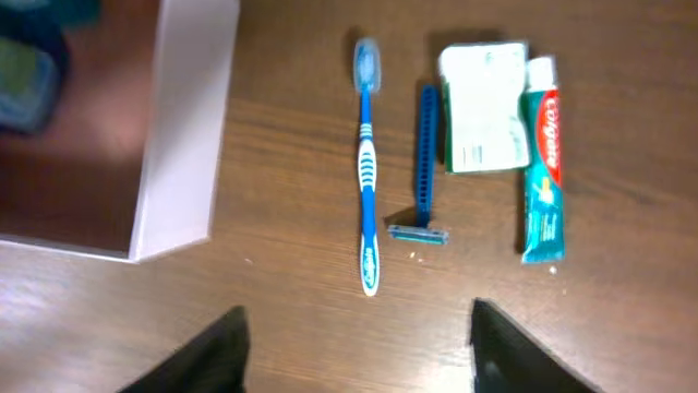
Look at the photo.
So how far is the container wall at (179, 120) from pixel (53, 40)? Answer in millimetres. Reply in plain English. Approximately 157 millimetres.
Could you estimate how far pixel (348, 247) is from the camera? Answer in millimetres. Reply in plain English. It's roughly 275 millimetres from the lens.
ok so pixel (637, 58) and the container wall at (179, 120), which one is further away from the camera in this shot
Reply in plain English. I think pixel (637, 58).
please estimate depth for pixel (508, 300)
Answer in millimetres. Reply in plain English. 268 millimetres, roughly.
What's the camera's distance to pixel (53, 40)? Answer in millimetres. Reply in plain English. Close to 272 millimetres.
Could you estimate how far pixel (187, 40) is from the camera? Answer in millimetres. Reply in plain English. That's 209 millimetres.
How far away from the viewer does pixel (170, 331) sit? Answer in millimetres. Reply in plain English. The camera is 287 millimetres from pixel (170, 331).
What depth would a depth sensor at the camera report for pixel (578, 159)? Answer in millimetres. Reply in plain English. It's roughly 262 millimetres from the lens.
